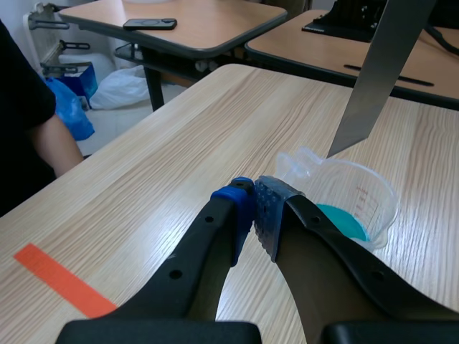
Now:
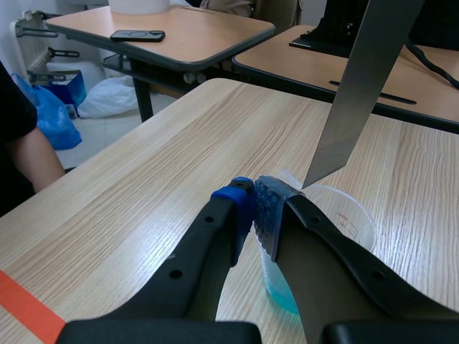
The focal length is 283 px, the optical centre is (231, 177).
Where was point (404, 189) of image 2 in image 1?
[422, 169]
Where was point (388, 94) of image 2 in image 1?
[406, 77]
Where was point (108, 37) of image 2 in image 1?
[121, 26]
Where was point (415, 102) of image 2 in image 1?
[433, 85]
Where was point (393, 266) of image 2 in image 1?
[411, 242]
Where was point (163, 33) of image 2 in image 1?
[175, 21]
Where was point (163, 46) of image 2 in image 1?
[175, 34]
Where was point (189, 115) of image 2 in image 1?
[204, 99]
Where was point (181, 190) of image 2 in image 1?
[200, 171]
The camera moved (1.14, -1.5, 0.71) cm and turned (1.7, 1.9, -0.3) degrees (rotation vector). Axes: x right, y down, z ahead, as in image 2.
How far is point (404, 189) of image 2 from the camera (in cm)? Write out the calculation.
Same point in image 1: (422, 169)
Lens distortion: small
Corrected for the turn = (422, 169) rotated by (-1.7, -1.9, 0.3) degrees = (409, 178)
Shift in y = 178 - 189 = -11 px
Pixels from centre = 178 - 177 = 1 px
Depth = (focal length · move down - pixels from centre · move ahead) / shift = (283 · (-1.5) - 1 · 0.71) / (-11) = (-424.5 - 0.71) / (-11) = -425.21 / (-11) = 38.7 cm
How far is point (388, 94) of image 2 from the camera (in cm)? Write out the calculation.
Same point in image 1: (406, 77)
Lens distortion: small
Corrected for the turn = (406, 77) rotated by (-1.7, -1.9, 0.3) degrees = (392, 89)
Shift in y = 89 - 94 = -5 px, too small to triangulate
Depth by eye ≈ 58.9 cm
